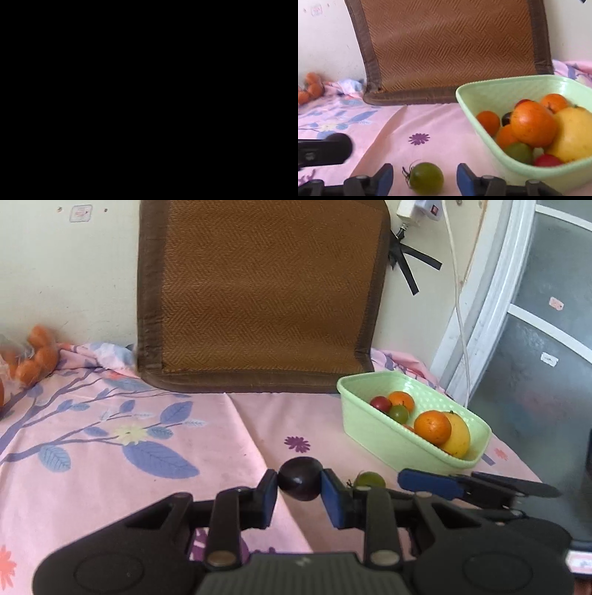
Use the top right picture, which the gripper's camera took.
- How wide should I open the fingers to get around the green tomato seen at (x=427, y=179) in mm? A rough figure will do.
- 31 mm
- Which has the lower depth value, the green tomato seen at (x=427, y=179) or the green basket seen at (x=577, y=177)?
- The green basket
